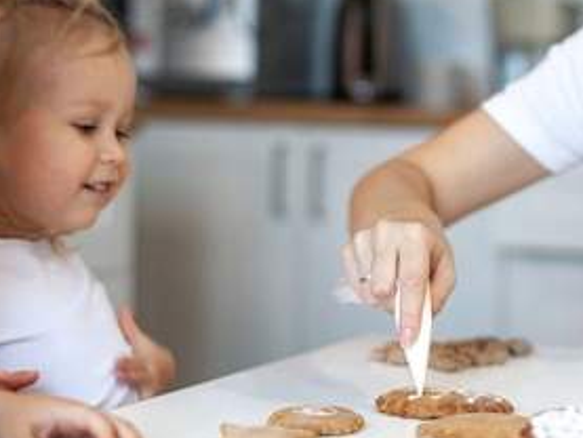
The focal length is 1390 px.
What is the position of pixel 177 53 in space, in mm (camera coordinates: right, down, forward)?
(-299, -437, 3749)

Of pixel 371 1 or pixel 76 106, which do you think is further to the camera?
pixel 371 1

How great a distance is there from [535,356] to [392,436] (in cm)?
42

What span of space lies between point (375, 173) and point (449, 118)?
1522 millimetres

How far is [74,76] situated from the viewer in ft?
4.93

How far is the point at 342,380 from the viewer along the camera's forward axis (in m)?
1.34

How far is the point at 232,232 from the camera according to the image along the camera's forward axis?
11.5 feet

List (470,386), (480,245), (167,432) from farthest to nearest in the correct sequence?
(480,245) > (470,386) > (167,432)

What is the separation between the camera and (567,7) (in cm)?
349

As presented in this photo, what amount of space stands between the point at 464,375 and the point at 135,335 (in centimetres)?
44

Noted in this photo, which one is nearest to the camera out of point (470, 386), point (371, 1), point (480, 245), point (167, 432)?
point (167, 432)

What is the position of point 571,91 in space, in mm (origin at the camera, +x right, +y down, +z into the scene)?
(354, -162, 1747)

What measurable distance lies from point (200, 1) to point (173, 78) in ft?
0.71

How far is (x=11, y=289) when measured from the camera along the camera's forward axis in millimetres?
1495

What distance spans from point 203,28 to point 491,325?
1.16 meters

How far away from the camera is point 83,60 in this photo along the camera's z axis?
151 cm

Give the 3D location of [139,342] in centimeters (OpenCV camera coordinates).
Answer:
(-17, 14, 162)

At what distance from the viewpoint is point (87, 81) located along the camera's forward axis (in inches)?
59.3

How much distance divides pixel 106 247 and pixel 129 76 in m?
1.56

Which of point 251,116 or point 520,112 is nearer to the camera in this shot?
point 520,112

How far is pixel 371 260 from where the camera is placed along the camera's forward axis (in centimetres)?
133

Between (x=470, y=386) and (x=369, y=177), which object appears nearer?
(x=470, y=386)

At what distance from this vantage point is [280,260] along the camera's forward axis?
347 cm
